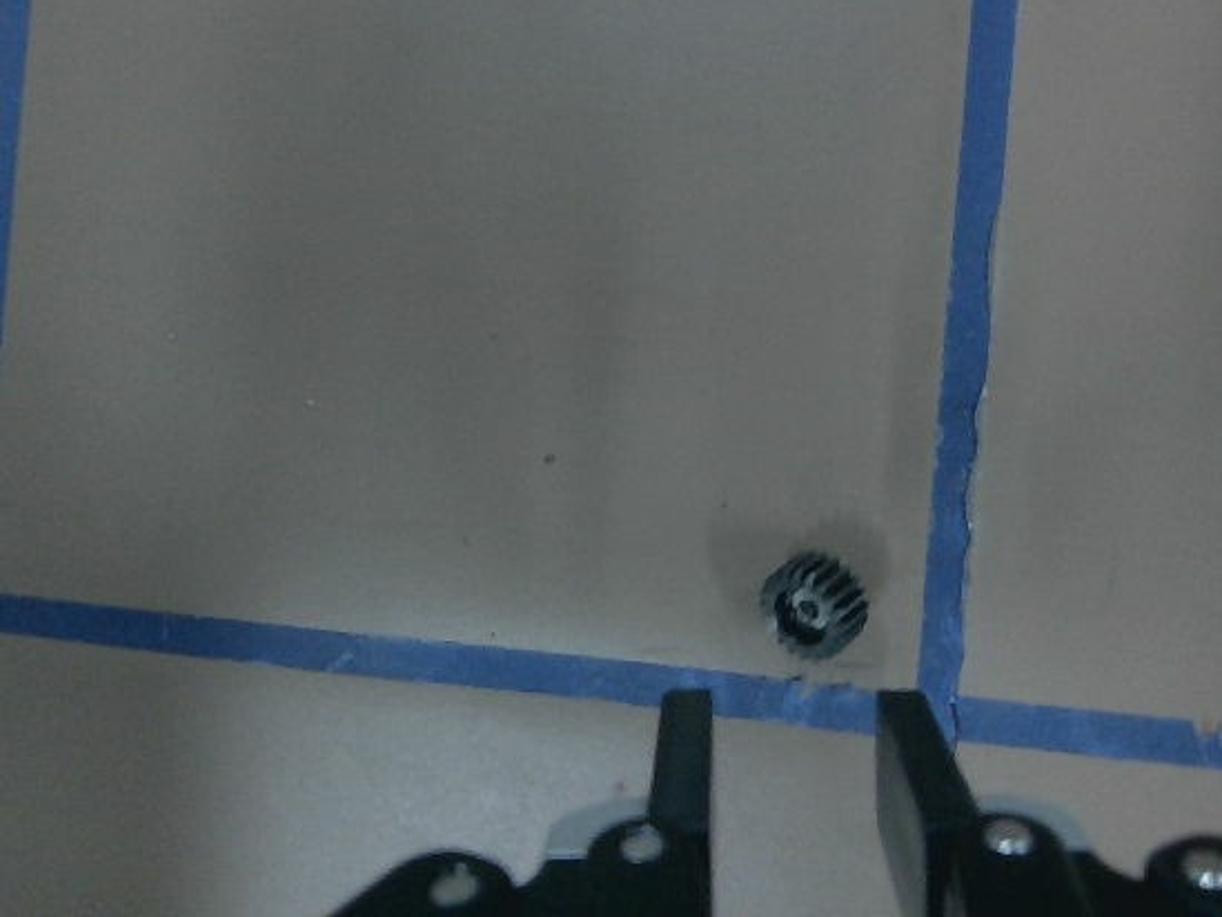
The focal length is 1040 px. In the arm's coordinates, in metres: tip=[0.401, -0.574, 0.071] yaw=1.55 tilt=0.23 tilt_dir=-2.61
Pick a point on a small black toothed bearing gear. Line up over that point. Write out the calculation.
Small black toothed bearing gear: at (813, 599)
Spot straight below the gripper: (812, 665)
Gap right in the image ≈ 0.001 m
Gap up in the image ≈ 0.016 m
Image right, in the arm's axes = (cos(yaw), sin(yaw)) = (cos(1.55), sin(1.55)) = (0.021, 1.000)
Image up, in the arm's axes = (-sin(yaw), cos(yaw)) = (-1.000, 0.021)
Move = gap right · image right + gap up · image up = 0.001 · (0.021, 1.000) + 0.016 · (-1.000, 0.021) = (-0.016, 0.001) m
Goal = tip + move = (0.401, -0.574) + (-0.016, 0.001) = (0.385, -0.573) m
Length of the move = √((-0.016)² + 0.001²) = 0.016 m
Lined up already (within 0.02 m)? 0.016 < 0.02, so yes
